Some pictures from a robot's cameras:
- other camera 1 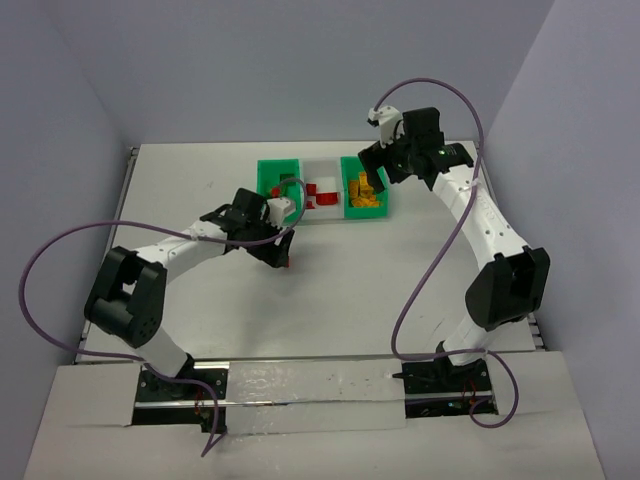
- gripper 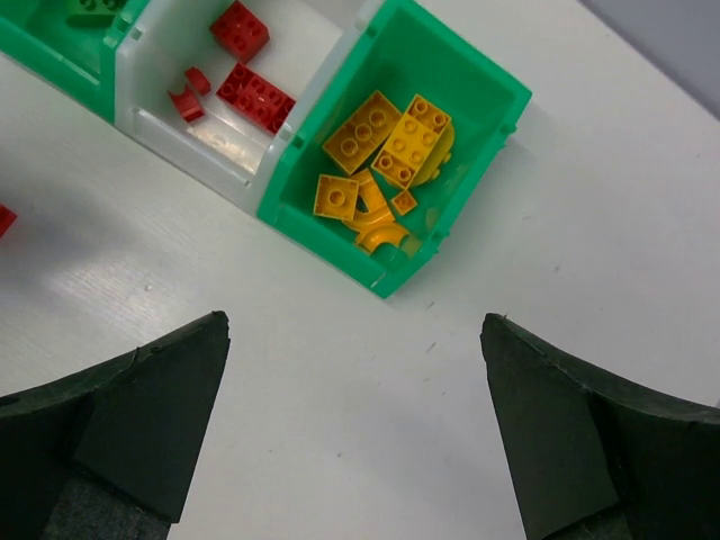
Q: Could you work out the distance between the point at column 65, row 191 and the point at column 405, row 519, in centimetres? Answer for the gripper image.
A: 39.7
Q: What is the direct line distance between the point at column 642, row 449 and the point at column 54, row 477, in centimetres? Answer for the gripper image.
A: 8.8
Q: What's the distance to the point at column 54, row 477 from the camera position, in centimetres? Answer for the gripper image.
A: 6.9
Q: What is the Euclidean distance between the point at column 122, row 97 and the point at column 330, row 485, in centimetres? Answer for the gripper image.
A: 34.4
